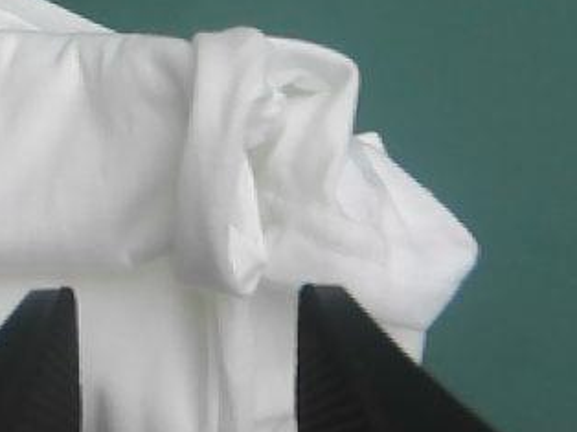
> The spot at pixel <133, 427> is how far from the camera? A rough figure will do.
Roughly 21 centimeters.
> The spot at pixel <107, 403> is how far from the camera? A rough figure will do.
Roughly 21 centimeters.
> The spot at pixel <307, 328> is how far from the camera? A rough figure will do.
Roughly 11 centimeters.
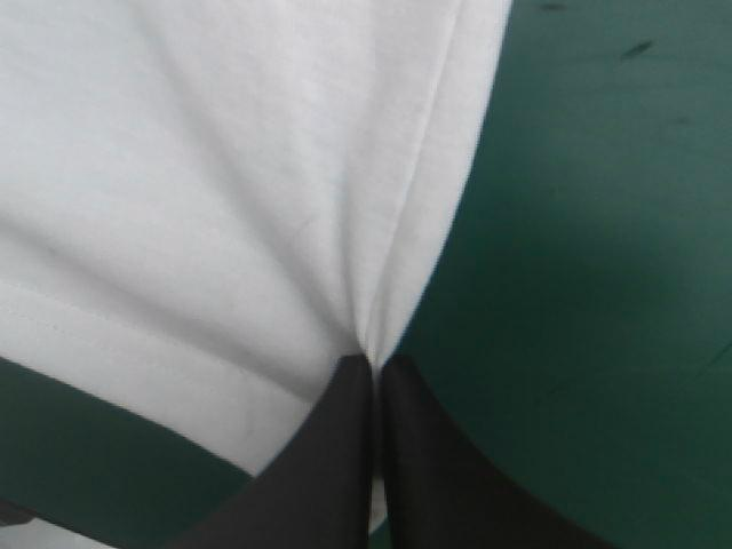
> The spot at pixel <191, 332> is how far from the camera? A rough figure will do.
Roughly 14 centimeters.
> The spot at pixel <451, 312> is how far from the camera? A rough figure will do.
Roughly 13 centimeters.
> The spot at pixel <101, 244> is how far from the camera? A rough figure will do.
Roughly 13 centimeters.
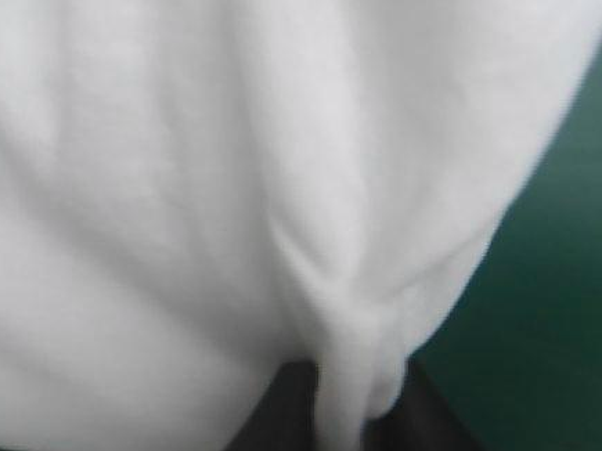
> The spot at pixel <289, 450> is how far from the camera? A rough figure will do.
Roughly 9 centimeters.
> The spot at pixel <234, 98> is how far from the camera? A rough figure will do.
Roughly 10 centimeters.
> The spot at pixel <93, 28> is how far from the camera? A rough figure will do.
Roughly 10 centimeters.
